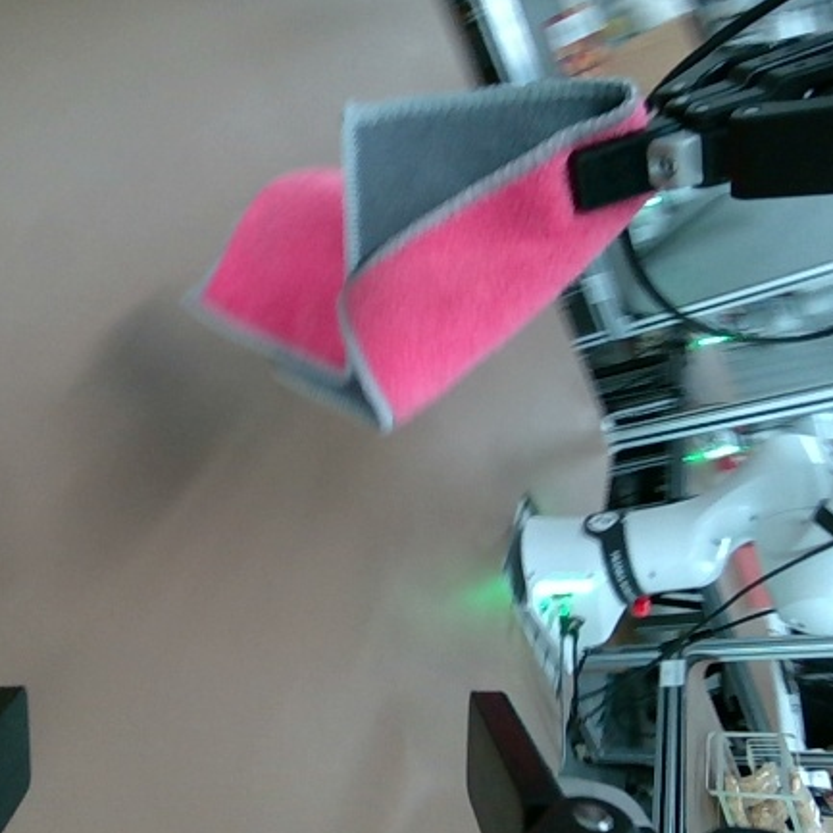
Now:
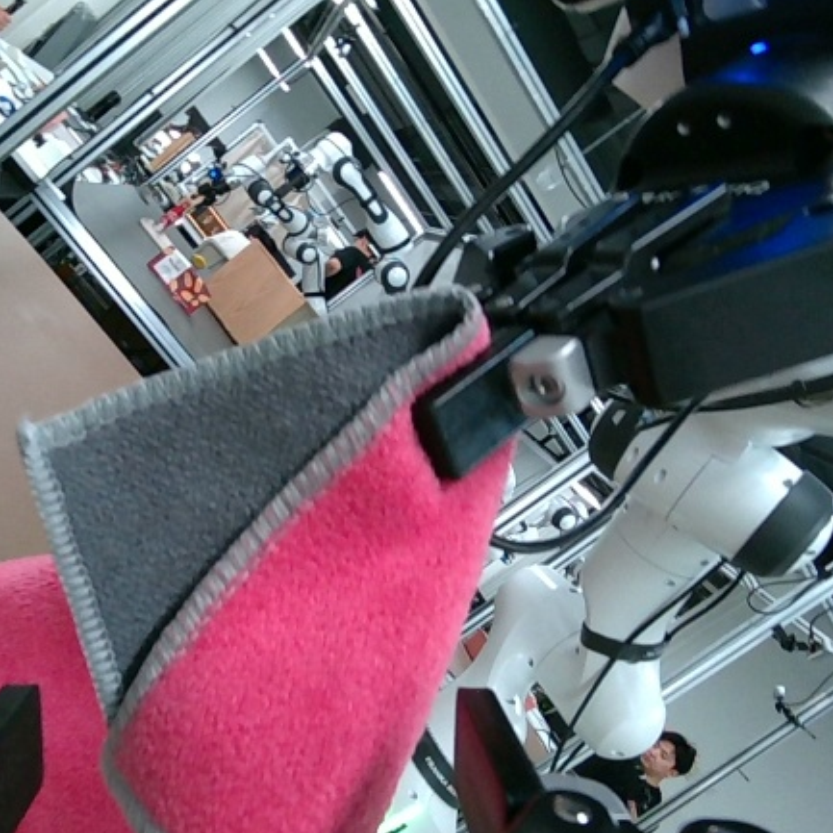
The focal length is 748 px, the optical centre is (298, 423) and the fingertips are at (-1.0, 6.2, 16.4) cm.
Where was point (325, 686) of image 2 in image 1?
[453, 297]
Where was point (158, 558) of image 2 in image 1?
[398, 201]
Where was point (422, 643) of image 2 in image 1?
[517, 298]
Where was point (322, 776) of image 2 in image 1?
[432, 336]
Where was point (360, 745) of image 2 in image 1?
[459, 331]
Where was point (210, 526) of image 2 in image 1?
[431, 192]
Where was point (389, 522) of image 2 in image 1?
[530, 224]
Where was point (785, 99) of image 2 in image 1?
out of view
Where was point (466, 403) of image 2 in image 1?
[607, 162]
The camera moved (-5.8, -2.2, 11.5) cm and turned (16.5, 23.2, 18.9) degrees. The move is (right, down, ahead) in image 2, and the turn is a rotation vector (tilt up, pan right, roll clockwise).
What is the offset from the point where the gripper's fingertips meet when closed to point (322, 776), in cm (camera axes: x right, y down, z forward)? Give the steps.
Match in image 1: (432, 336)
Lens distortion: small
With the camera's turn undone = (432, 336) rotated by (-16.5, -23.2, -18.9) degrees = (128, 564)
Shift in y = 564 - 776 = -212 px
Pixels from centre = 564 - 423 = 141 px
Depth = (focal length * move down - pixels from centre * move ahead) / shift = (748 * (-2.2) - 141 * 11.5) / (-212) = (-1645.6 - 1621.5) / (-212) = -3267.1 / (-212) = 15.4 cm
Right of the camera = (x - centre x) * depth / focal length = (322 - 298) * 15.4 / 748 = 0.5 cm
Down from the camera = (y - centre y) * depth / focal length = (776 - 423) * 15.4 / 748 = 7.3 cm
Offset = (right, down, depth) - fingertips = (0.5, 7.3, 15.4) - (-1.0, 6.2, 16.4) = (1.5, 1.1, -1.0) cm
Between the fingers? maybe
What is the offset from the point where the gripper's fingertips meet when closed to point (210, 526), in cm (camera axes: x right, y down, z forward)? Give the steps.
Match in image 1: (431, 192)
Lens distortion: small
With the camera's turn undone = (431, 192) rotated by (-16.5, -23.2, -18.9) degrees = (82, 431)
Shift in x = 82 - 210 = -128 px
Pixels from centre = 82 - 298 = -216 px
Depth = (focal length * move right - pixels from centre * move ahead) / shift = (748 * (-5.8) - (-216) * 11.5) / (-128) = (-4338.4 - (-2484)) / (-128) = -1854.4 / (-128) = 14.5 cm
Right of the camera = (x - centre x) * depth / focal length = (210 - 298) * 14.5 / 748 = -1.7 cm
Down from the camera = (y - centre y) * depth / focal length = (526 - 423) * 14.5 / 748 = 2.0 cm
Offset = (right, down, depth) - fingertips = (-1.7, 2.0, 14.5) - (-1.0, 6.2, 16.4) = (-0.7, -4.2, -1.9) cm
Between the fingers? no
